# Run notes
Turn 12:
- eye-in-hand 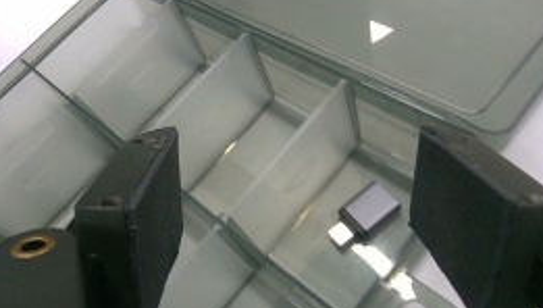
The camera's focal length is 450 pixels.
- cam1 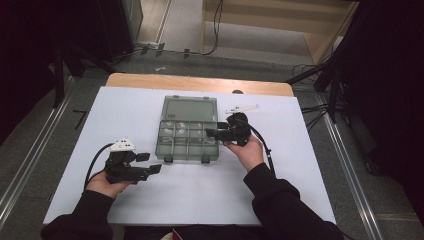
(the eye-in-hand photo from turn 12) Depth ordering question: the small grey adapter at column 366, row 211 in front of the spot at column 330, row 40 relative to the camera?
yes

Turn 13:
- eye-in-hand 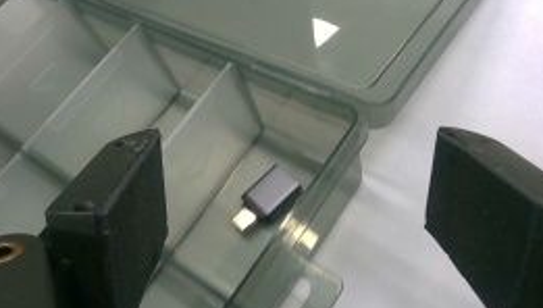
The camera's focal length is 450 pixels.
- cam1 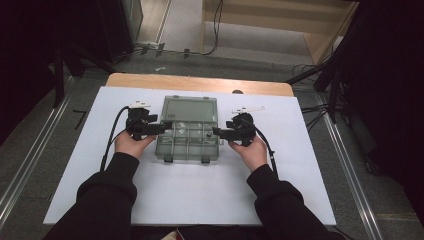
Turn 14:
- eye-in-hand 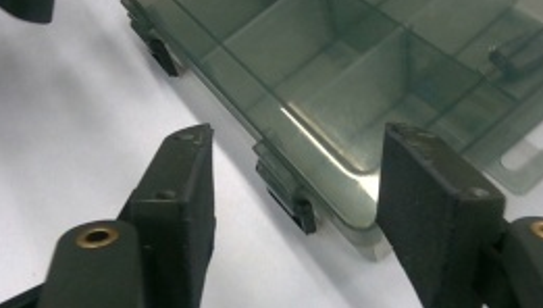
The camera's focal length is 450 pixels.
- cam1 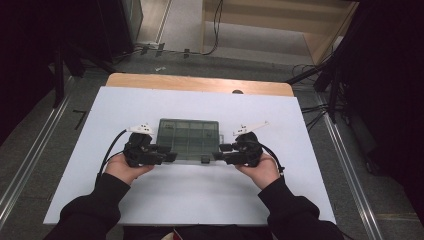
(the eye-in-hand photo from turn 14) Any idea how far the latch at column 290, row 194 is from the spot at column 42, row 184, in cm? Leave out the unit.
14.9

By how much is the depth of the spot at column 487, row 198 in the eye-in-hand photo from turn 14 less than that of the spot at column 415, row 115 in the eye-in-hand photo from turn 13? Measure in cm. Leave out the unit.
9.9

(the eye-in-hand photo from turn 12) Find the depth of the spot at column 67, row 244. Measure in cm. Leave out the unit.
7.0

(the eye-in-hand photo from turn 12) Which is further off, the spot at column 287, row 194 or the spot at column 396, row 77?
spot at column 396, row 77

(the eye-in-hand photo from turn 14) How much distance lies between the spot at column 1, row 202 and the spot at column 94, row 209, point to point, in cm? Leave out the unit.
6.1

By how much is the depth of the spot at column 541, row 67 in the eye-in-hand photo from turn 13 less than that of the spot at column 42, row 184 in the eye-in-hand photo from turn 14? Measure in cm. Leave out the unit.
6.3

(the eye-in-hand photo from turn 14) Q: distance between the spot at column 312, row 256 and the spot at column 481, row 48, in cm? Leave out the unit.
11.6

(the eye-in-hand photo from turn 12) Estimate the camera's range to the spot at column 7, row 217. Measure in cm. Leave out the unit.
19.1

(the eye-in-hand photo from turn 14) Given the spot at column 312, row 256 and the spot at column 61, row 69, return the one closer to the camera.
spot at column 312, row 256

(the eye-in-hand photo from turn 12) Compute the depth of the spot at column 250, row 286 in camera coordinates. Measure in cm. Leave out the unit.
16.8

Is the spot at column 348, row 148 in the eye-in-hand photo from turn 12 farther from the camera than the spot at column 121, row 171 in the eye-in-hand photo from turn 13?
yes

